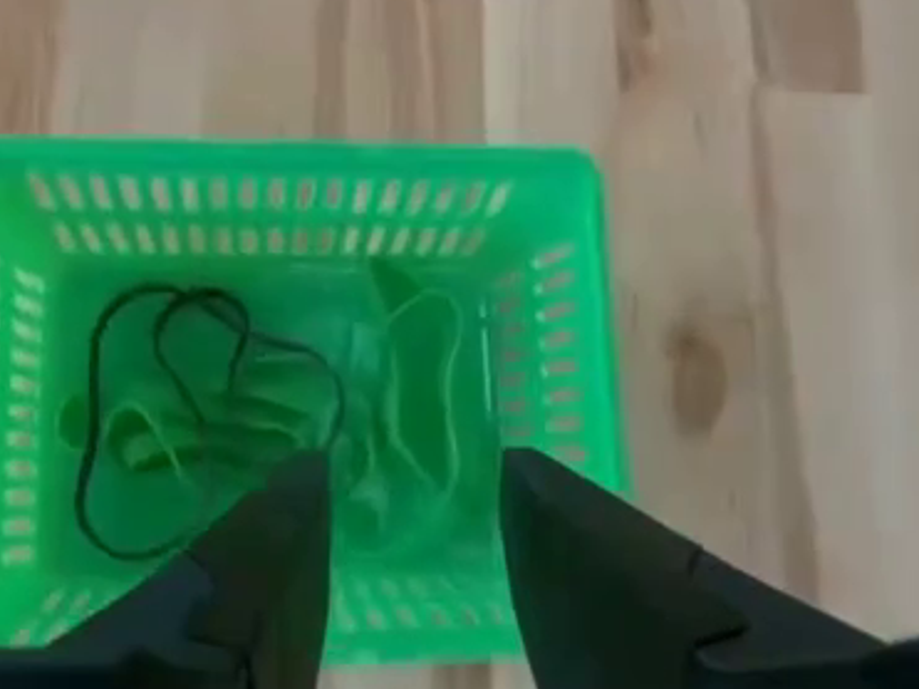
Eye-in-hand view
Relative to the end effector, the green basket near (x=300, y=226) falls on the left.
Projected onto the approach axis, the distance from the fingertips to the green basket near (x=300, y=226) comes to 11.3 cm.
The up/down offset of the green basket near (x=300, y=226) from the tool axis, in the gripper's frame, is 1.3 cm up.
